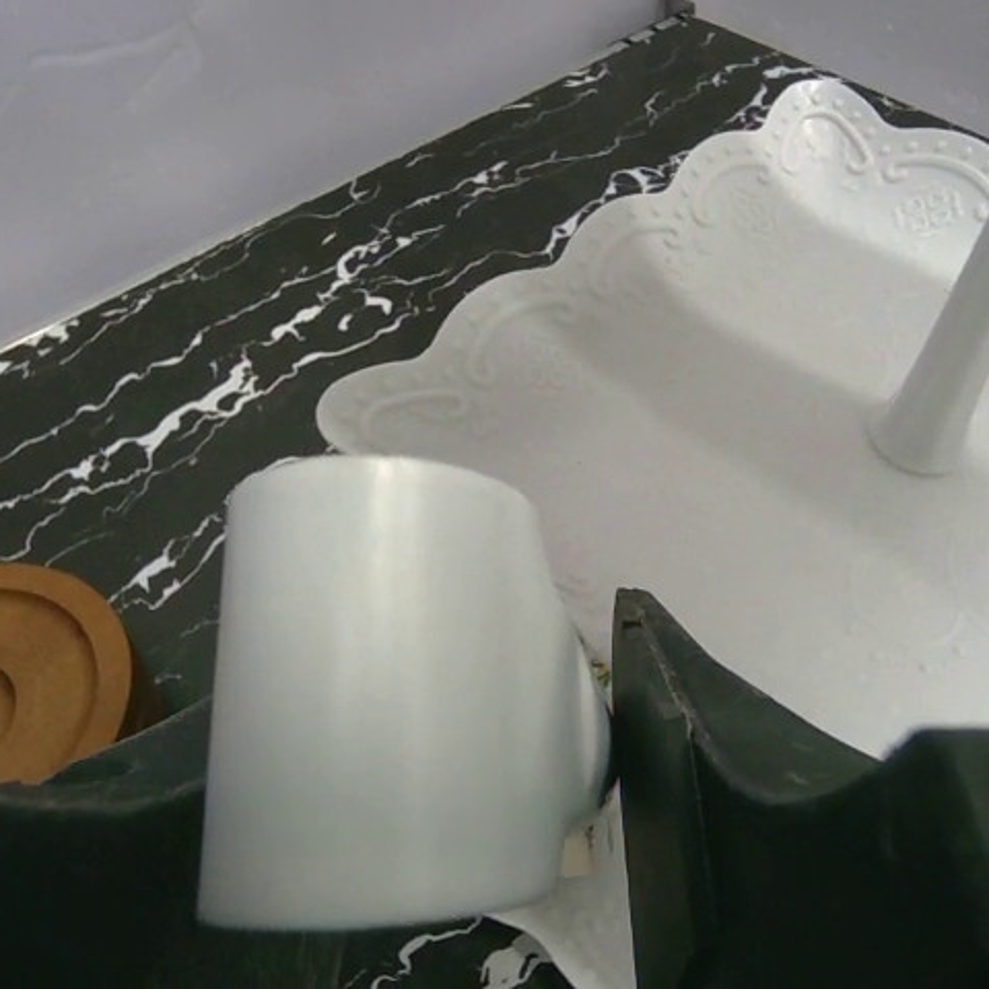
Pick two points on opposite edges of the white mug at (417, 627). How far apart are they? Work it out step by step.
Physical size ~ 3.8 cm
Edges: (396, 924), (429, 462)
Apparent size = sqrt((429 - 396)**2 + (924 - 462)**2) = 463 px
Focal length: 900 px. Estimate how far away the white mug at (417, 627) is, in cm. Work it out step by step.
Depth = focal length * physical size / apparent size = 900 * 3.8 / 463 = 7.4 cm
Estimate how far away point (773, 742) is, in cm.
8.2
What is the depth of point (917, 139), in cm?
25.6
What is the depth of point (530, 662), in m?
0.083
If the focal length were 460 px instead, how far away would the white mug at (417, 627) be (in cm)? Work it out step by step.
Depth = focal length * physical size / apparent size = 460 * 3.8 / 463 = 3.8 cm
